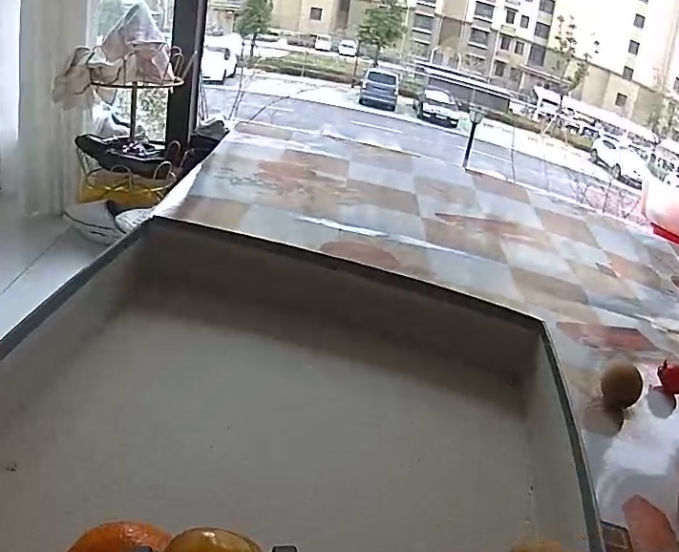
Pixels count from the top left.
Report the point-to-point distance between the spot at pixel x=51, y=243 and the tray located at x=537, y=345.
Approximately 154.2 cm
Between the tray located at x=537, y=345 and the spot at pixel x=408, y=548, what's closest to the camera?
The spot at pixel x=408, y=548
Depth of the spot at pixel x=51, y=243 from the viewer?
Approximately 152.7 cm
